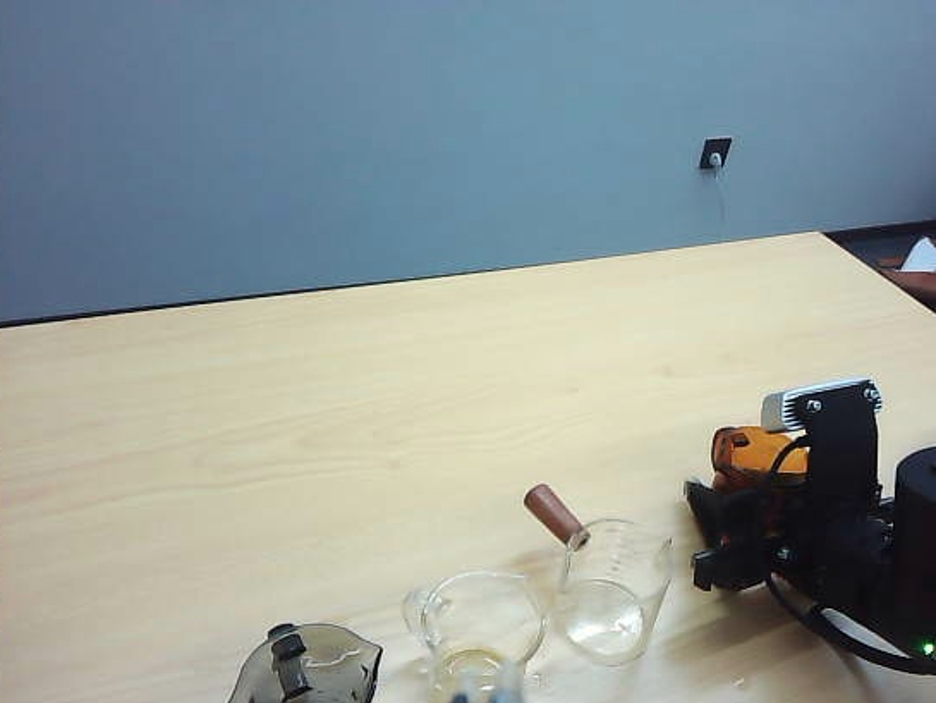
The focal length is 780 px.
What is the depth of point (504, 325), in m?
0.693
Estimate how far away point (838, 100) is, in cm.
233.0
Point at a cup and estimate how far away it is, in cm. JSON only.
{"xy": [478, 623], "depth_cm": 45.0}
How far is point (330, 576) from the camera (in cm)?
46.1
